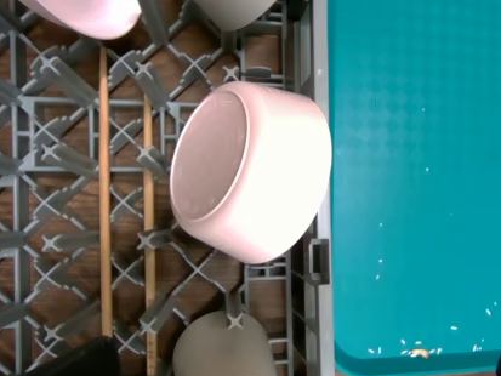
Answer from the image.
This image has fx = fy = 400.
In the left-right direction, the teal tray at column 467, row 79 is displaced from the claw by one hundred fifty-four millimetres to the right.
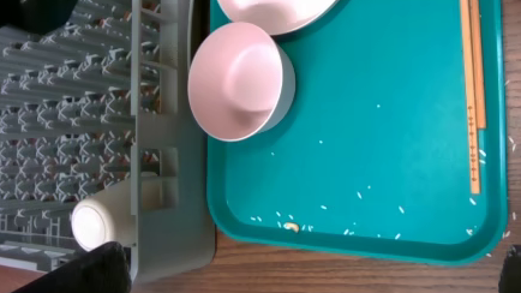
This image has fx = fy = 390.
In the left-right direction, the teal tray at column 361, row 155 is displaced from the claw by forty-six millimetres to the right.
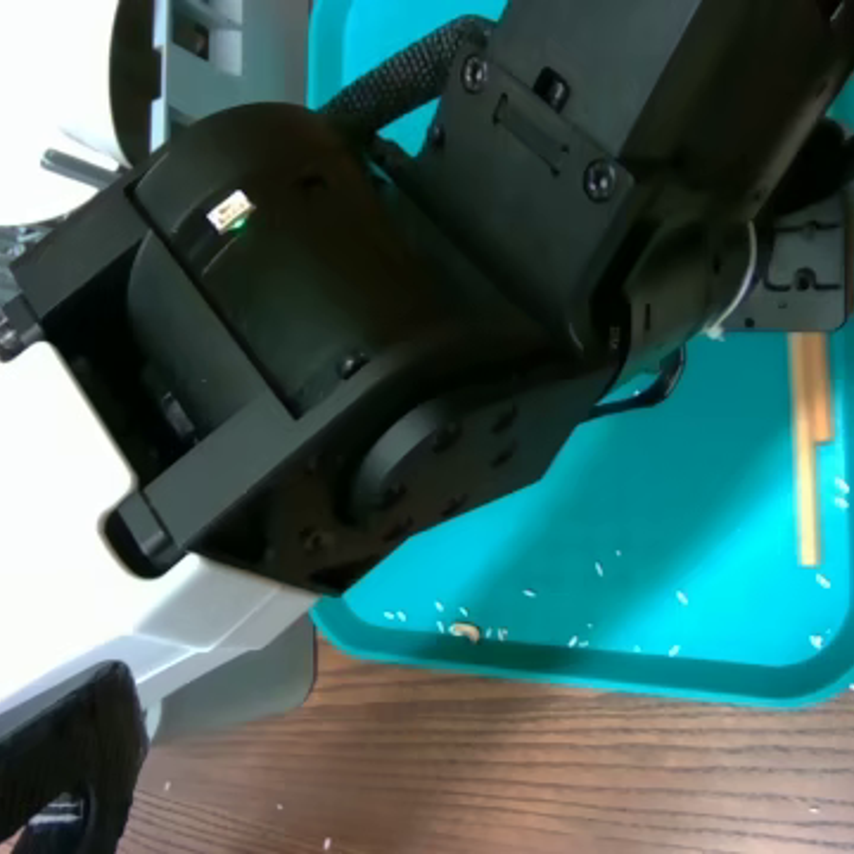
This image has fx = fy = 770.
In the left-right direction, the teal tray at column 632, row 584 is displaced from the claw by fifty-eight millimetres to the right.
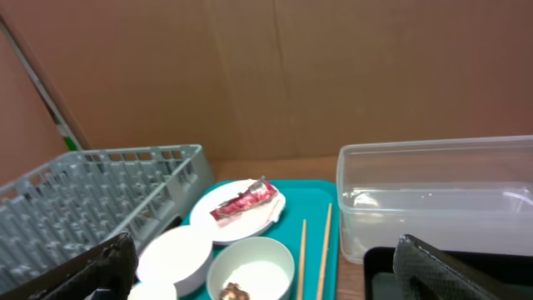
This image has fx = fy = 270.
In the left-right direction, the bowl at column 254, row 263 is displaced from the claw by sixteen millimetres to the left.
